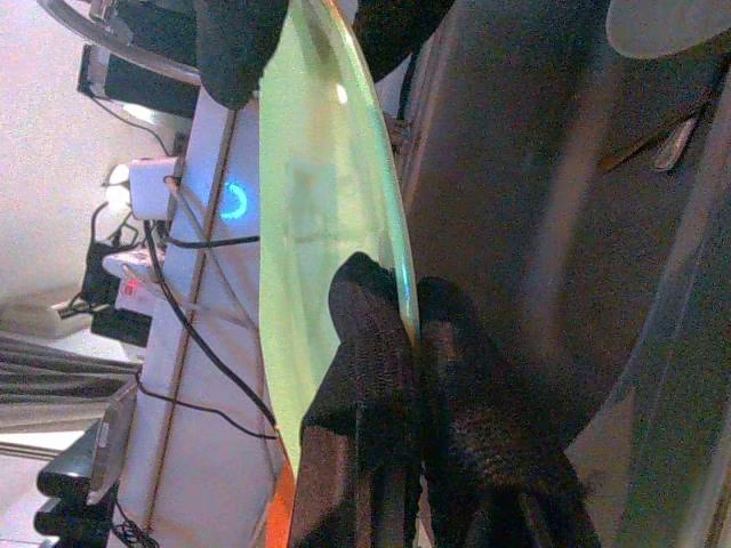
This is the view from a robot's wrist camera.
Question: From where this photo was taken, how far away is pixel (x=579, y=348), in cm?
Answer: 41.4 centimetres.

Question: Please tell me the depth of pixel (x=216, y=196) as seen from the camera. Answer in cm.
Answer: 53.8 centimetres.

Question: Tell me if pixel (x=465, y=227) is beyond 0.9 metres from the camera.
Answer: No.

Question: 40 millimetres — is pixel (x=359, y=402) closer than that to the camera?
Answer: No.

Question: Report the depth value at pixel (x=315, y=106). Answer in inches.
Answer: 6.1 inches.

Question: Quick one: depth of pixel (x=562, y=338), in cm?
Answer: 43.2 centimetres.

